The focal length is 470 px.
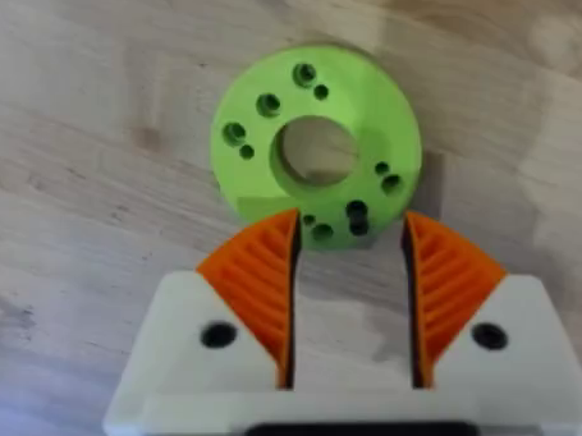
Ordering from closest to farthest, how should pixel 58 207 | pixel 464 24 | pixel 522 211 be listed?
pixel 464 24 < pixel 522 211 < pixel 58 207

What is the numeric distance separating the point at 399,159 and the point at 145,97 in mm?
118

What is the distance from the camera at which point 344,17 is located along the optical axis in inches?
7.56

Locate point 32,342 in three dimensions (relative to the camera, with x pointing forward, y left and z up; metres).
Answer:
(0.297, 0.152, -0.074)

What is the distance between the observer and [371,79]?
0.183 meters

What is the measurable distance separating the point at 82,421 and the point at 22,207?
0.152 meters

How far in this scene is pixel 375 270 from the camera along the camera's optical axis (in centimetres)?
23.9

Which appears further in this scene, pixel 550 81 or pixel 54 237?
pixel 54 237

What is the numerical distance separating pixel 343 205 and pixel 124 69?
4.50 inches

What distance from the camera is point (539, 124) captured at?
0.196 meters

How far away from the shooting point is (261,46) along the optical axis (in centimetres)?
20.3

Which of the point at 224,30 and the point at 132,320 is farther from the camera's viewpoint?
the point at 132,320

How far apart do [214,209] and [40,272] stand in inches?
4.32

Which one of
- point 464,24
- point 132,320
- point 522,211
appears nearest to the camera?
point 464,24

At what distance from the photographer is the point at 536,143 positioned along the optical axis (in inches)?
7.86

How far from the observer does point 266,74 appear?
0.188m

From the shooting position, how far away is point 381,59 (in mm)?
197

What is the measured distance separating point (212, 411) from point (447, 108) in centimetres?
15.5

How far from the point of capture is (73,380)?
305 mm

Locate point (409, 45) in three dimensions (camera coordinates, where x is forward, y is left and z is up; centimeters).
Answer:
(19.2, -5.0, 7.3)

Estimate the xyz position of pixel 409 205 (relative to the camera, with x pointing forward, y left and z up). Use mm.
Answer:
(221, -58, 6)

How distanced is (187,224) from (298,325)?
0.268 feet

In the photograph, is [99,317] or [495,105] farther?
[99,317]
